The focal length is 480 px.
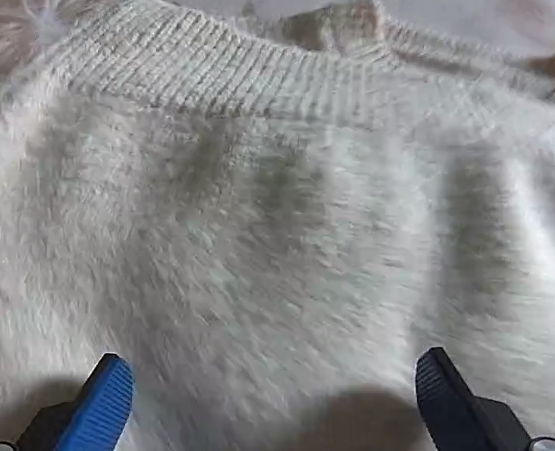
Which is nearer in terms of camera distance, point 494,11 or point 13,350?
point 13,350

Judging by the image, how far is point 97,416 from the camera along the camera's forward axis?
0.09 metres

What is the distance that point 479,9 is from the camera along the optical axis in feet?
0.96

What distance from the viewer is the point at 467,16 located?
28.6 cm

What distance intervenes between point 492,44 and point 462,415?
0.844 ft

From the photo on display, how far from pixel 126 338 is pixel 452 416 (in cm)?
9.3

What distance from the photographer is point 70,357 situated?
0.427ft

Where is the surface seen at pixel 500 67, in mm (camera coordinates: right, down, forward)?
(132, -93, 254)

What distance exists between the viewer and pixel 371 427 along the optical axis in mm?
124

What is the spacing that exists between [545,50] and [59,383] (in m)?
0.34

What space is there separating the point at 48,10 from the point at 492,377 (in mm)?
296

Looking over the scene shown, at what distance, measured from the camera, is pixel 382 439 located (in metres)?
0.12

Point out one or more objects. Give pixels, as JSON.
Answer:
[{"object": "fluffy cream sweater", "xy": [241, 220]}]

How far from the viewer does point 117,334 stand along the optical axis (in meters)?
0.14

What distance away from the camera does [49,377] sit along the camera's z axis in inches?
4.96

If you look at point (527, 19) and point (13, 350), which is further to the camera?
point (527, 19)

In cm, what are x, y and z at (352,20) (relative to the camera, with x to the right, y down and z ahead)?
(4.1, -11.2, 24.6)
